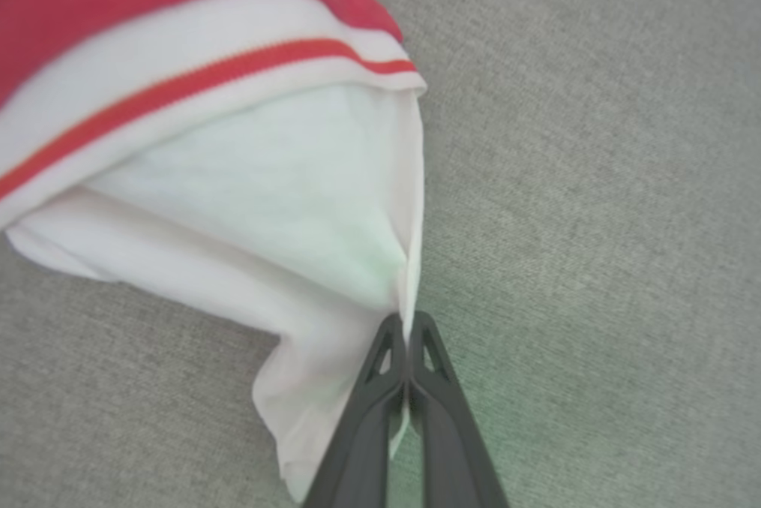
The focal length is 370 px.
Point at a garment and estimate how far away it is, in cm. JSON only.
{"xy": [103, 154], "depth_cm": 7.3}
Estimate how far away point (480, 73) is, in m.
0.122
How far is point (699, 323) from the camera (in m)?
0.135
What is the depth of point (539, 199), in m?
0.123
